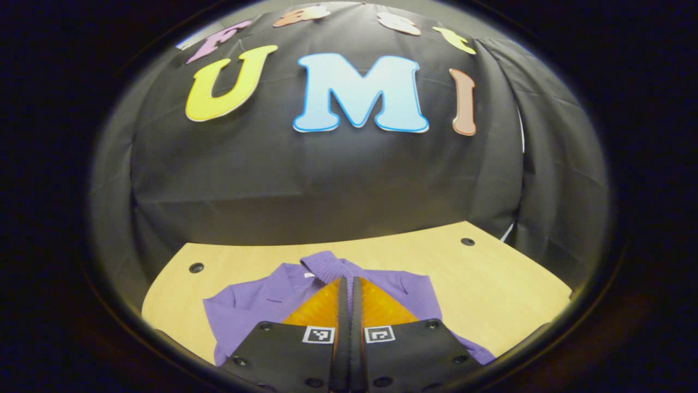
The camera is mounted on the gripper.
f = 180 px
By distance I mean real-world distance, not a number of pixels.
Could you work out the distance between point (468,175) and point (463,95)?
35.7 cm
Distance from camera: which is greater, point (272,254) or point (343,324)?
point (272,254)
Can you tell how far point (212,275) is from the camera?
31.8 cm
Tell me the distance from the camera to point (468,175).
55.2 cm
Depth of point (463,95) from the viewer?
41.7 cm
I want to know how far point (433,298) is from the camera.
26.8 cm
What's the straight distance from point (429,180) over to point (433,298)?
41.3 cm
